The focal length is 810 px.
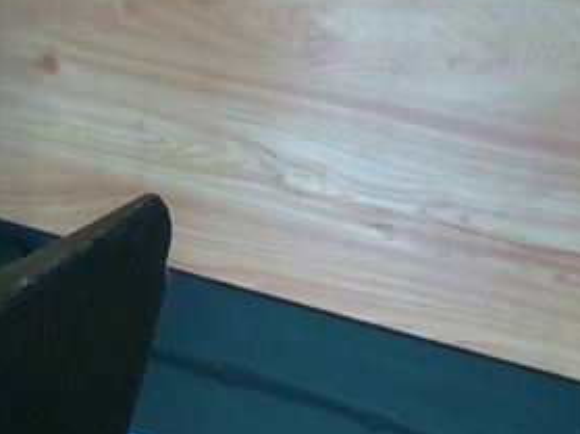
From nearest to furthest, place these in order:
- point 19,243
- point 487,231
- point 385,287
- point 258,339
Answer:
point 487,231 → point 385,287 → point 258,339 → point 19,243

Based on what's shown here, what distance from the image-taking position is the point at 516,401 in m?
0.450

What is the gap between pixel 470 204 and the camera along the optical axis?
441mm

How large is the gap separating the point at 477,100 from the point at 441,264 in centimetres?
9.6

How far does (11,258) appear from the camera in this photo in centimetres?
60.6

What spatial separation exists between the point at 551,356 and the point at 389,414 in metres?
0.104

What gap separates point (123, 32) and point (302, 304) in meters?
0.207

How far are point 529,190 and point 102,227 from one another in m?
0.335

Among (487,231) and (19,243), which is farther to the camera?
(19,243)

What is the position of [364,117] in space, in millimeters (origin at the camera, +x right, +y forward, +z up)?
(43, 461, 57)

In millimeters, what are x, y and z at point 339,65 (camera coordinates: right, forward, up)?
(29, 462, 87)

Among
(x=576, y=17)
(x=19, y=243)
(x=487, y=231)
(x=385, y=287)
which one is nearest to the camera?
(x=576, y=17)

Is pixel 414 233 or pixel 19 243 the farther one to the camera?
pixel 19 243

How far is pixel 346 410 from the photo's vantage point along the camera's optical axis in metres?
0.501

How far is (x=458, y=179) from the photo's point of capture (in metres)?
0.442

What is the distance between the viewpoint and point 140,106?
1.749ft

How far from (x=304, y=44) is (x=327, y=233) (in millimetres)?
113

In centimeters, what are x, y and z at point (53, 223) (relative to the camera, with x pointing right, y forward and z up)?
(-15.9, 58.5, -0.2)

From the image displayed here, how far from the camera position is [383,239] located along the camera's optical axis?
0.471 metres

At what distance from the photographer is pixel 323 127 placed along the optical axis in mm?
475

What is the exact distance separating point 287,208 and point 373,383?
4.50 inches

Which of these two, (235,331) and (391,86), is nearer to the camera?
(391,86)

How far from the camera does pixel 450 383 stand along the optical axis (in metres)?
0.466
